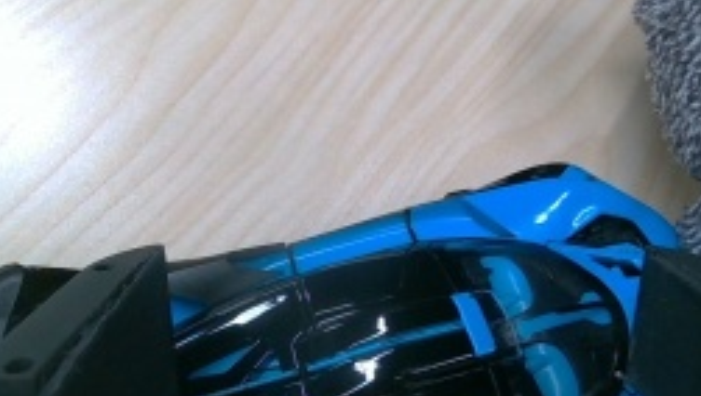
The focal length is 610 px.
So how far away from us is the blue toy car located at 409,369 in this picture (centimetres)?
8.6cm.
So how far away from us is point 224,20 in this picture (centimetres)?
19.6cm.
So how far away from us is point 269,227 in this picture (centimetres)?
15.1cm.
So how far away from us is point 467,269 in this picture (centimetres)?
10.0cm.
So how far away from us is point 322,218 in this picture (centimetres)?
15.2cm.
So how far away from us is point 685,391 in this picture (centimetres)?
7.7cm.
